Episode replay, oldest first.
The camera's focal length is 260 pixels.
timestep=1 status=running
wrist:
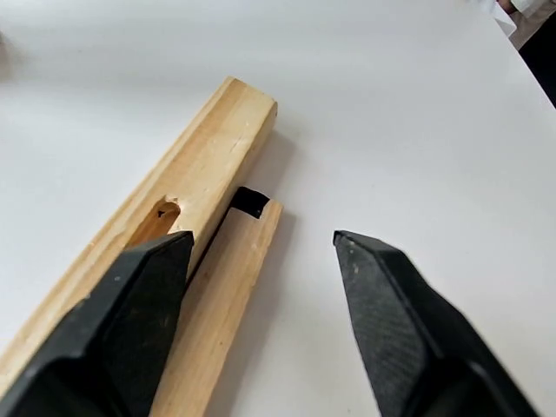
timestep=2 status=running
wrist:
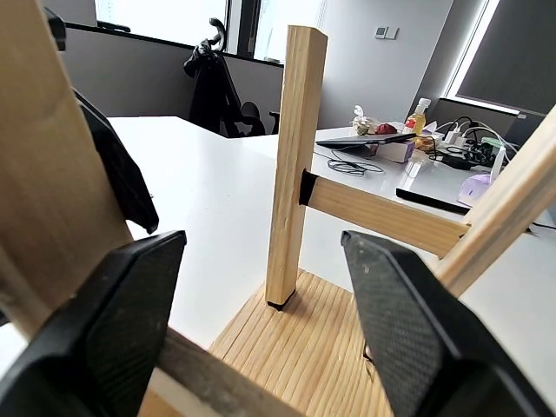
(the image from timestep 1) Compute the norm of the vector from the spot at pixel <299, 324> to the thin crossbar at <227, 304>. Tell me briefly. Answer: Just about 0.034 m.
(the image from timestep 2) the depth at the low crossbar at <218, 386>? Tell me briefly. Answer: Roughly 0.078 m from the viewpoint.
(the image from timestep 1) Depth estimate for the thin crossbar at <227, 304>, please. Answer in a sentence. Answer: That's 0.115 m.
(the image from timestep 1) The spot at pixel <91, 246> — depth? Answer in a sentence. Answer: It's 0.106 m away.
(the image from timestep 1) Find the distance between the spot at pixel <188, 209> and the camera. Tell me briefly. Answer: 0.121 m.
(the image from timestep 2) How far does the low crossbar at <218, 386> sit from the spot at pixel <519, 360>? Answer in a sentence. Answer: They're about 0.287 m apart.
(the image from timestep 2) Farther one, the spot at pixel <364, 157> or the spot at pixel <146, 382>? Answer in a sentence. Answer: The spot at pixel <364, 157>, it's more distant.
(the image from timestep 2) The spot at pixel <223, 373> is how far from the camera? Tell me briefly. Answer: 0.081 m from the camera.
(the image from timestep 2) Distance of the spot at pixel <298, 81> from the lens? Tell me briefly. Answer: Maybe 0.142 m.
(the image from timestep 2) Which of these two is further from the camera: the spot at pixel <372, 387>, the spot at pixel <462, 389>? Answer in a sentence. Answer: It's the spot at pixel <372, 387>.
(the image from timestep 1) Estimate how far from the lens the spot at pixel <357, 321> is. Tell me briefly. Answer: 0.081 m from the camera.
